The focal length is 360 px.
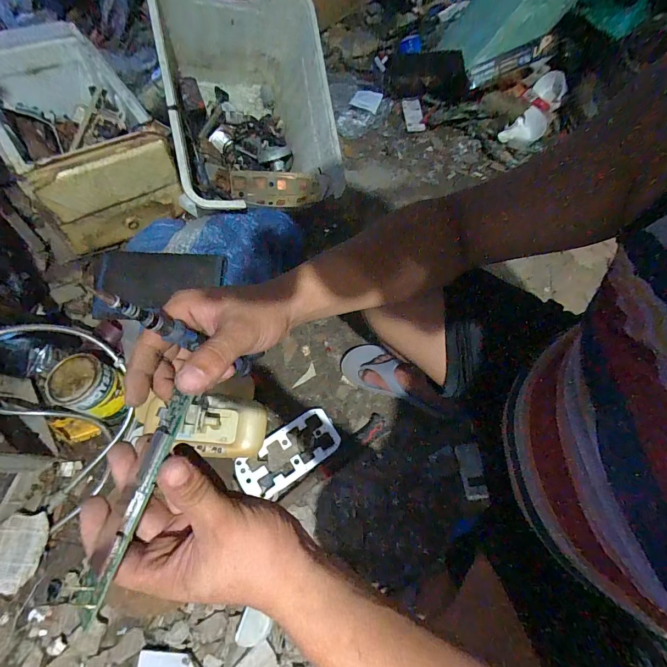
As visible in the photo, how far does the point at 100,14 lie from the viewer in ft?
4.234

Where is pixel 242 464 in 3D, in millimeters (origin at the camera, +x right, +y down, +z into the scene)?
(-187, 268, 728)

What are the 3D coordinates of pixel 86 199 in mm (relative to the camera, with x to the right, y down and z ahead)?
(-542, -294, 780)

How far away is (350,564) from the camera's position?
0.665 metres

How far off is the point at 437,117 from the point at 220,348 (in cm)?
133.9

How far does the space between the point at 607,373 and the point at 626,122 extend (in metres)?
1.211

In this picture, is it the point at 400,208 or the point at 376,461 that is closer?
the point at 376,461

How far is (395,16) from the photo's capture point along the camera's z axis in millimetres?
1504

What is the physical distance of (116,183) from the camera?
31.21 inches

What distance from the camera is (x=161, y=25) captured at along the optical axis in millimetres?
616

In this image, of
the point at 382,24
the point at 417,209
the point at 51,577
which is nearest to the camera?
the point at 51,577

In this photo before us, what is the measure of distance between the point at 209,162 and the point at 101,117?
0.212 meters

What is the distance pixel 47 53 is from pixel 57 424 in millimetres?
853

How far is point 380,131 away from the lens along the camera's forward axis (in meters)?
1.207

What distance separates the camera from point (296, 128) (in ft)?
2.853

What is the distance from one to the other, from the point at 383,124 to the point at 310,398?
98.2 centimetres

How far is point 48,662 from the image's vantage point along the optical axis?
0.607 metres

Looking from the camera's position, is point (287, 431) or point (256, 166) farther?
point (256, 166)

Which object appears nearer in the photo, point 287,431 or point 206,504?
point 206,504

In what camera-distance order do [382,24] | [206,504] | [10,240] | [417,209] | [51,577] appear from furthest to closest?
1. [382,24]
2. [417,209]
3. [10,240]
4. [51,577]
5. [206,504]

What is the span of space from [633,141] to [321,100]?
3.418ft

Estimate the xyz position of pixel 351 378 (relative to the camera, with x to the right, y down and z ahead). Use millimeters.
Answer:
(42, 104, 817)

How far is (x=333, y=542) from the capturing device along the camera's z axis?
68.4 centimetres
